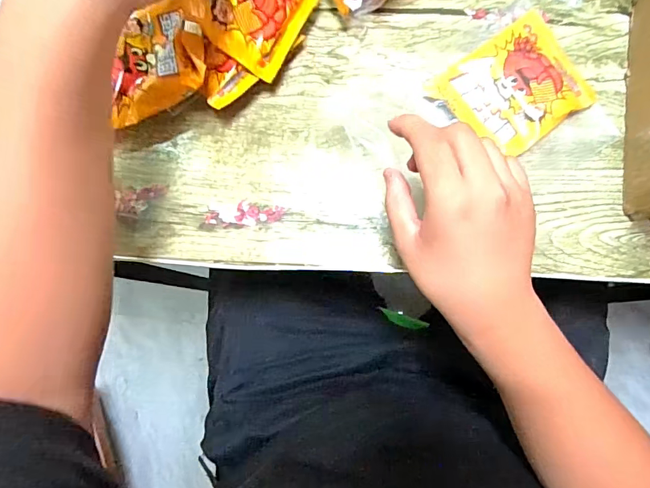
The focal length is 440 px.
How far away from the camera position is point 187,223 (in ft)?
1.249

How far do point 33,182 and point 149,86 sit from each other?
14.4 cm

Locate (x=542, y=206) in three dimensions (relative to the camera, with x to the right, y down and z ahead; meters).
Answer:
(0.184, -0.031, 0.350)

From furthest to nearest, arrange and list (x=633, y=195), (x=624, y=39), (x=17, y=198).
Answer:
(x=624, y=39) > (x=633, y=195) > (x=17, y=198)

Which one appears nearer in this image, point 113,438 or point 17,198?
point 17,198

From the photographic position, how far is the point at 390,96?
377 millimetres

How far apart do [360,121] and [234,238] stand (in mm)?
144

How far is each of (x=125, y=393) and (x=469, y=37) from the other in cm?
107.3

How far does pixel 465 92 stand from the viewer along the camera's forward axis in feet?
1.191

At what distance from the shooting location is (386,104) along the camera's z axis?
1.234 ft

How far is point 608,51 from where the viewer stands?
36.5 cm

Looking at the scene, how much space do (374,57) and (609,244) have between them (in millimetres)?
254

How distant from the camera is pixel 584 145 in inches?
13.80

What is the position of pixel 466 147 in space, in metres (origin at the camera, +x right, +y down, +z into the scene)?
(0.086, -0.056, 0.256)

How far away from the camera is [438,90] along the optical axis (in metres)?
0.369

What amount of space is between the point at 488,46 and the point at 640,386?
98.0cm

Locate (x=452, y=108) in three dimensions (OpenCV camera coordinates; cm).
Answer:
(10.8, -11.2, 36.4)

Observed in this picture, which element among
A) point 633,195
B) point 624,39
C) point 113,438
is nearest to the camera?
point 633,195

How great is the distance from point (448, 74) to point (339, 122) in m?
0.099

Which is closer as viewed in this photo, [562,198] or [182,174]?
[562,198]

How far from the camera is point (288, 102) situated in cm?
38.9

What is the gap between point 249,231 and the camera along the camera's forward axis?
1.227ft
